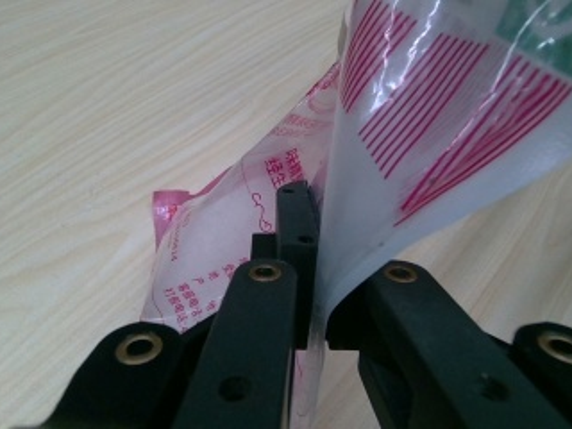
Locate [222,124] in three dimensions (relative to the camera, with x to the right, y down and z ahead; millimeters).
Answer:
(-43, -61, 262)

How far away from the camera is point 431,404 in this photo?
0.051 m

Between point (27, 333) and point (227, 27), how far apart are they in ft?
0.898

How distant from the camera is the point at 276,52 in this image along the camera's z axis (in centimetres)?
31.3

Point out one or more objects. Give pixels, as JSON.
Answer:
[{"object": "film", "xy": [458, 99]}]

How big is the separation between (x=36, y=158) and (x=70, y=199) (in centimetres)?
4.4

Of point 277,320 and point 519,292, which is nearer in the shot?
point 277,320

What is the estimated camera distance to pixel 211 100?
10.83 inches

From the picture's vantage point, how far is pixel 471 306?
0.196 metres

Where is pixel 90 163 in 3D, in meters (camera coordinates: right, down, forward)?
(-0.120, -0.031, 0.237)

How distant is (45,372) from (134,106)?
17.6 centimetres

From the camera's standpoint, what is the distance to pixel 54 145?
244 mm

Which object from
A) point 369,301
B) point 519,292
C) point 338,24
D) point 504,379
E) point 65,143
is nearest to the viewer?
point 504,379

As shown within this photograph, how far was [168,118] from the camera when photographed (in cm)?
26.3

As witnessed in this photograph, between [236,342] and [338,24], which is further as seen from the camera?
[338,24]

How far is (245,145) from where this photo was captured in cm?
25.2

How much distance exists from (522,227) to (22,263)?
276mm

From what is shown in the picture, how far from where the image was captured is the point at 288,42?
323mm
